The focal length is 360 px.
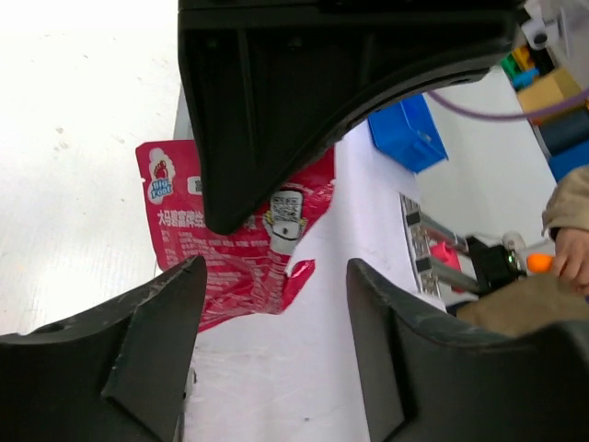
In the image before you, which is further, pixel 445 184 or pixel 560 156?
pixel 445 184

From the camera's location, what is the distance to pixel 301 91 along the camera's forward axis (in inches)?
4.68

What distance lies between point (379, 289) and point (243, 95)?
0.260ft

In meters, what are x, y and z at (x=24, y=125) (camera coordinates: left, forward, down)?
(0.225, 0.305, -0.084)

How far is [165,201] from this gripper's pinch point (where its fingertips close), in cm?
5.4

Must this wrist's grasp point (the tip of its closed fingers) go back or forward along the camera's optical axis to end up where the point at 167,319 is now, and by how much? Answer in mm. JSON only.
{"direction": "back", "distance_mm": 46}

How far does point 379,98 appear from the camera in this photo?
10.9 cm

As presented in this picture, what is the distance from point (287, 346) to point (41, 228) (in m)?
0.27

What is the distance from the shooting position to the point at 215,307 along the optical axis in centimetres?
17.2

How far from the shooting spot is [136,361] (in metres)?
0.08

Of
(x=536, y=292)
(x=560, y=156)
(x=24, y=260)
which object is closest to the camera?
(x=24, y=260)

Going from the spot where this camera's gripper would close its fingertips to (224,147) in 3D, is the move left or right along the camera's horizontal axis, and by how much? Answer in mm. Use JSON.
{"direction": "left", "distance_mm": 19}

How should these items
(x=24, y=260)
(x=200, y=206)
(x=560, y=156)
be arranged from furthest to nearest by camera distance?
(x=560, y=156)
(x=24, y=260)
(x=200, y=206)

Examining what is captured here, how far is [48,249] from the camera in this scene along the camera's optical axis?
0.28 m

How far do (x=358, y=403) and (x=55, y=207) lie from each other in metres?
0.41

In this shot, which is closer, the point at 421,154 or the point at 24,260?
the point at 24,260

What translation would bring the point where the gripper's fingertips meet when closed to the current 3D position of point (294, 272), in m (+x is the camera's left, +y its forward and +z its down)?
(-0.008, 0.012, 0.004)

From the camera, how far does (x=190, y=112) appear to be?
0.13 meters

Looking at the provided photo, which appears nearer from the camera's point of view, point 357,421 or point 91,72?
point 91,72

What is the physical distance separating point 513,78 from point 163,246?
2529 millimetres

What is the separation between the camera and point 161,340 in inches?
3.90

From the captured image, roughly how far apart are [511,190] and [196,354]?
2083mm

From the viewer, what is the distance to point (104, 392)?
69 mm

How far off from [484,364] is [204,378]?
328 millimetres

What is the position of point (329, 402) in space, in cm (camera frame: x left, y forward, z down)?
(-5.1, 43.3, 21.4)

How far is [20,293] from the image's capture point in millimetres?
260

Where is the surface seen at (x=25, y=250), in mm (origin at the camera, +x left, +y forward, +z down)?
(200, 272, 20)
